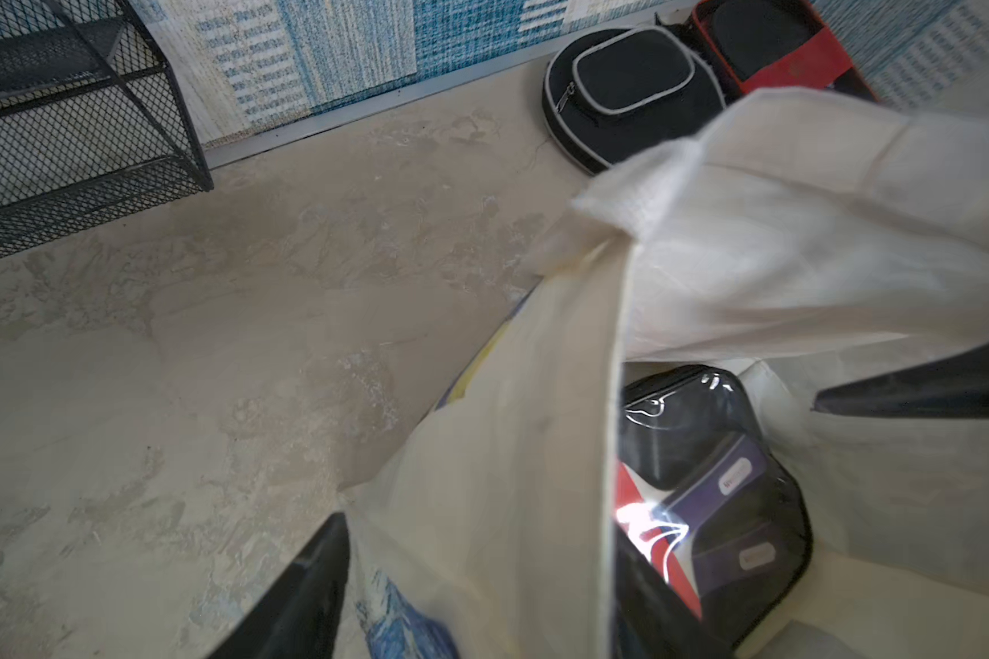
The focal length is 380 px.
Am I, at my fingertips, closer than 690mm to the bag at (631,91)? True or false?
Answer:
True.
